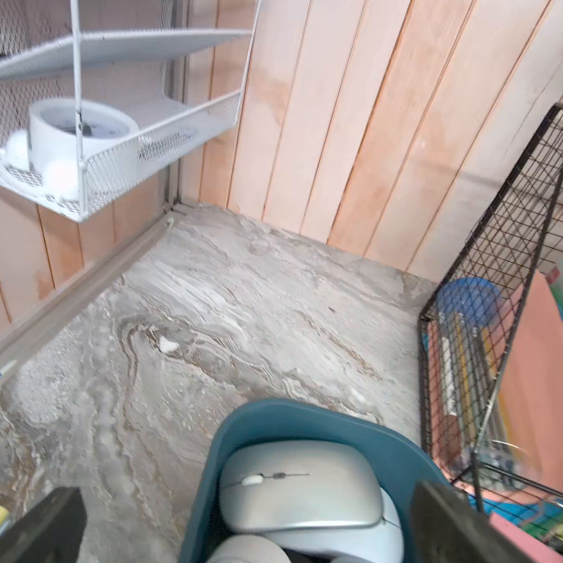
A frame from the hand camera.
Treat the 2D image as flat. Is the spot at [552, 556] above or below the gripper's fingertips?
Below.
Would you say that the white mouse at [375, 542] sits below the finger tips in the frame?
Yes.
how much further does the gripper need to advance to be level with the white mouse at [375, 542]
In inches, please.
Around 3.0 inches.
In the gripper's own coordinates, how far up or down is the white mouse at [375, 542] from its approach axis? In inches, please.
Down: 6.0 inches.
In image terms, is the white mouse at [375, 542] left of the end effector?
No.
